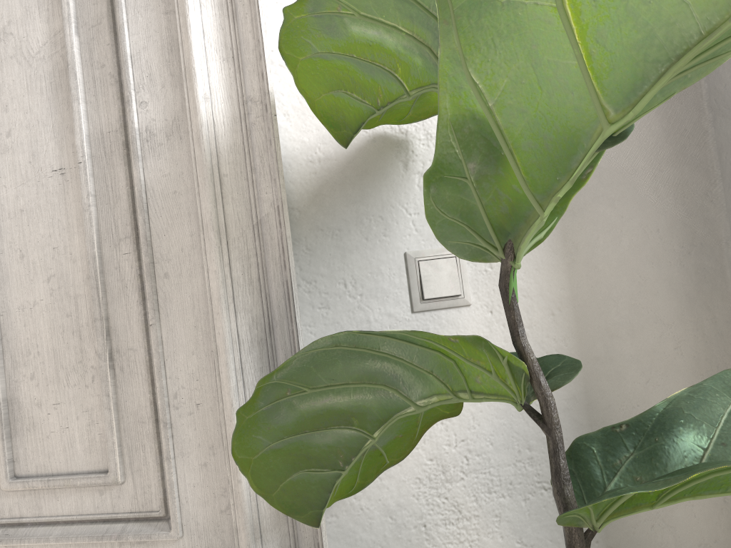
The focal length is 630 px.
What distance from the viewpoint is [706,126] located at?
91 cm

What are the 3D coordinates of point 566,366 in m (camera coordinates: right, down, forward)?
(0.16, 0.07, 0.49)

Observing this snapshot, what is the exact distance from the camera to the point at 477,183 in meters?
0.46

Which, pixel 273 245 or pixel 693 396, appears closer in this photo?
pixel 693 396

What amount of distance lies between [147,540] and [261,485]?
0.25 m

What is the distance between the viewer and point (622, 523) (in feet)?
2.79

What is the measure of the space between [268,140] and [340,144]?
3.6 inches

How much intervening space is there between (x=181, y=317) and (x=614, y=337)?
58 centimetres

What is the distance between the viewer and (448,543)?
815 mm

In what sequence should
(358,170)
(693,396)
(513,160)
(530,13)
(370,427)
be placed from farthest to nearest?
1. (358,170)
2. (370,427)
3. (693,396)
4. (513,160)
5. (530,13)

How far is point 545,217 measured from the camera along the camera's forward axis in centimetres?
43

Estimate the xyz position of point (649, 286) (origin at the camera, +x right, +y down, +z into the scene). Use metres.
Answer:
(0.40, 0.01, 0.88)

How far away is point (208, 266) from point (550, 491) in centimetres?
53

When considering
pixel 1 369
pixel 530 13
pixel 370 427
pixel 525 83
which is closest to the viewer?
pixel 530 13

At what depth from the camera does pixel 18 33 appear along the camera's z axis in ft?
2.99

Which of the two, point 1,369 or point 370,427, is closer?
point 370,427

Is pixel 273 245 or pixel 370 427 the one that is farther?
pixel 273 245

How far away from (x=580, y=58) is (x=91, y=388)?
0.77 m

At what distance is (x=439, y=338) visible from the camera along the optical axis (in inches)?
20.0

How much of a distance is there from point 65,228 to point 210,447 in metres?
0.37

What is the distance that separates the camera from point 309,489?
664mm

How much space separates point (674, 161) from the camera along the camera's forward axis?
35.4 inches

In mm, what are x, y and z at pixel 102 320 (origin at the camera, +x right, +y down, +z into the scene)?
(-356, 56, 856)
